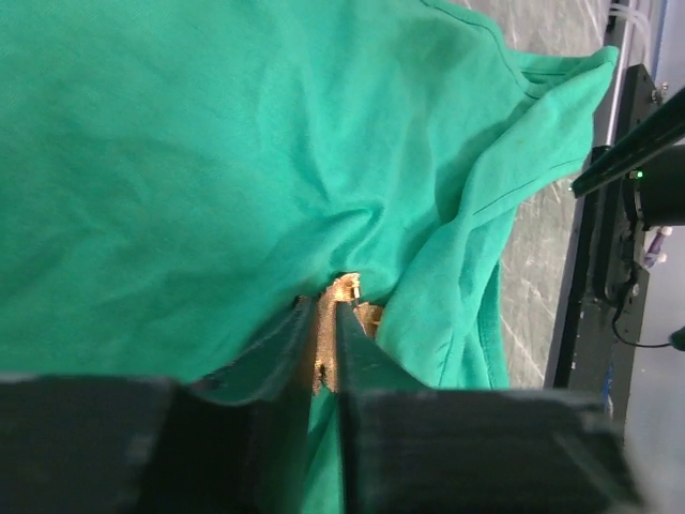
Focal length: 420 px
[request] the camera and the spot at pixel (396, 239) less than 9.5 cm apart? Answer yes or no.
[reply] No
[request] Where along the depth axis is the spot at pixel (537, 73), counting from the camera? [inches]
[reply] About 9.4 in
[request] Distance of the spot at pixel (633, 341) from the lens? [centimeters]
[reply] About 36.3 cm
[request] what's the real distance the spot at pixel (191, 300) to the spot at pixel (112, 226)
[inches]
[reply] About 1.2 in
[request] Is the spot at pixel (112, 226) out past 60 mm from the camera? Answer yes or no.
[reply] Yes
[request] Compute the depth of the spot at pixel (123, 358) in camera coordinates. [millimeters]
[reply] About 116 mm
